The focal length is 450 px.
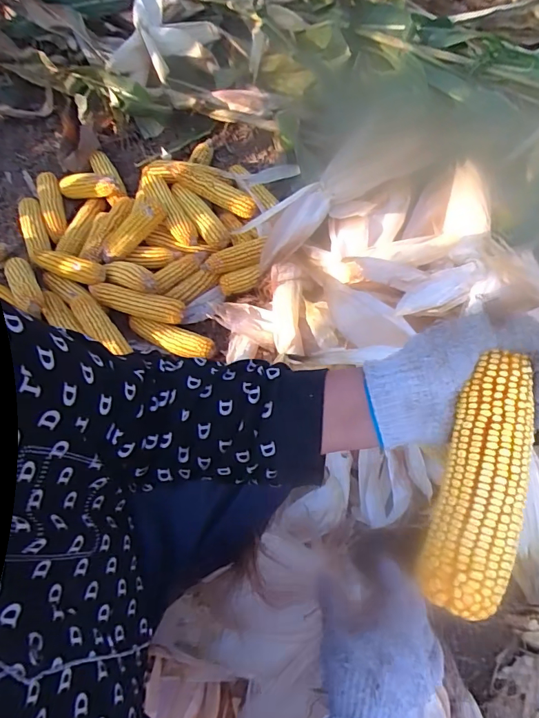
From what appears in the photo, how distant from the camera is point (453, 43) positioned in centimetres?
101.2

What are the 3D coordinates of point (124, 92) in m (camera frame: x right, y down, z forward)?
(-0.372, -0.683, 1.161)

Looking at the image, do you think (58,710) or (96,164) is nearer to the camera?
(58,710)

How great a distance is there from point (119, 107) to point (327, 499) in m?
1.12

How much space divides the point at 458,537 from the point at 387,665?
14.6 centimetres

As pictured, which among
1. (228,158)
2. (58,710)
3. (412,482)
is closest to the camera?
(58,710)

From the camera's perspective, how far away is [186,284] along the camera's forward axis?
39.71 inches

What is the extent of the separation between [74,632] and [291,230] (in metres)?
0.80

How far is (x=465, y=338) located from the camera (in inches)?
12.81

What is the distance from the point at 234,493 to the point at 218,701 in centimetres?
39.8

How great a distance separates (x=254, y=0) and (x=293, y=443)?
121.5cm

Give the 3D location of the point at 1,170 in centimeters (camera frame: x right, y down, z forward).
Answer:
(-72.1, -50.6, 121.7)

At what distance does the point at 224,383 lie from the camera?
38.4cm

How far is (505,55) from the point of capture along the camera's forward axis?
951 millimetres

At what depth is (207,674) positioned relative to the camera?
59.7 centimetres

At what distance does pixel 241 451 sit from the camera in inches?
14.51

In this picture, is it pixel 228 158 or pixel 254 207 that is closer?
pixel 254 207

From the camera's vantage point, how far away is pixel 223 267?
100.2 cm

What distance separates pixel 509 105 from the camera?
980 millimetres

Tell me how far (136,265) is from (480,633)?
3.126 feet

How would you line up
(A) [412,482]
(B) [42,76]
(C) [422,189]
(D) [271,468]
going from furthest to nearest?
1. (B) [42,76]
2. (C) [422,189]
3. (A) [412,482]
4. (D) [271,468]

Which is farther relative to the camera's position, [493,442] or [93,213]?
[93,213]

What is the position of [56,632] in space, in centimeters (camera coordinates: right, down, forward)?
(-13.2, 16.9, 28.0)
